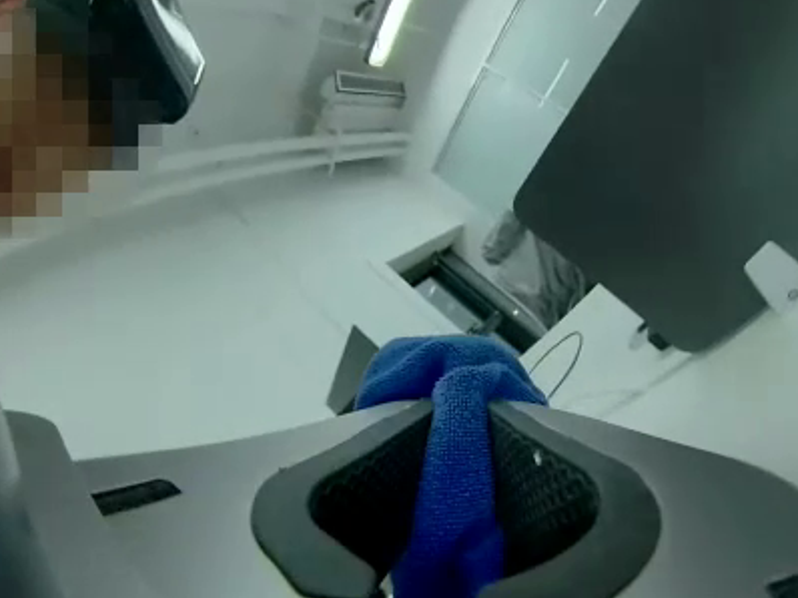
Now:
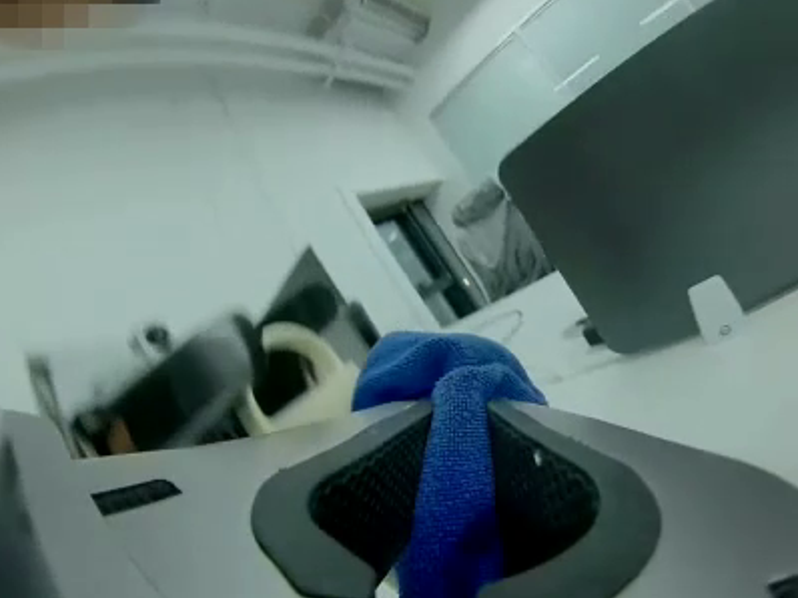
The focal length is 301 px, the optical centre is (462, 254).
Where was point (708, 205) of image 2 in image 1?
[727, 174]
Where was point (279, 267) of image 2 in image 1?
[333, 354]
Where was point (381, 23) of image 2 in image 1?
[361, 101]
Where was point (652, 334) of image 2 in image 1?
[715, 324]
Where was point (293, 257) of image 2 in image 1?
[344, 339]
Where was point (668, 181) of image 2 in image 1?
[679, 165]
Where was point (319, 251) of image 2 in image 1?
[364, 327]
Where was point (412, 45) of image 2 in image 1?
[395, 111]
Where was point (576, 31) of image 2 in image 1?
[539, 44]
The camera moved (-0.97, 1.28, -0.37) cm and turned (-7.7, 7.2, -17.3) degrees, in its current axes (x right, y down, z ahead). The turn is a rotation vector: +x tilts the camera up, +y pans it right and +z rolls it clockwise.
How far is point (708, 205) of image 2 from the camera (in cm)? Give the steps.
In image 1: (727, 174)
Lens distortion: too large to triangulate
Depth by eye ≈ 21.2 cm
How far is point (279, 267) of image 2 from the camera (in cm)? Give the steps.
In image 1: (333, 354)
Lens distortion: too large to triangulate
Depth by eye ≈ 145.8 cm
